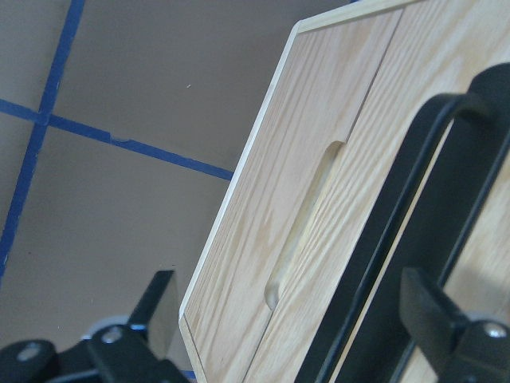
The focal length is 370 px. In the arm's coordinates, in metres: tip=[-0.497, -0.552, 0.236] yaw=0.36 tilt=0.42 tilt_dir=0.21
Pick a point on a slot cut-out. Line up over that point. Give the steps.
Slot cut-out: at (303, 231)
Spot straight below the gripper: (181, 172)
Offset right in the picture ≈ 0.050 m
Offset up in the picture ≈ -0.015 m
Picture right, in the arm's axes = (cos(yaw), sin(yaw)) = (cos(0.36), sin(0.36)) = (0.936, 0.352)
Picture up, in the arm's axes = (-sin(yaw), cos(yaw)) = (-0.352, 0.936)
Move = offset right × picture right + offset up × picture up = 0.050 × (0.936, 0.352) + (-0.015) × (-0.352, 0.936) = (0.052, 0.004) m
Target = tip + move = (-0.497, -0.552) + (0.052, 0.004) = (-0.445, -0.548) m
Distance to move = √(0.052² + 0.004²) = 0.052 m
Lined up to begin with (within 0.02 m)? 0.052 ≥ 0.02, so no
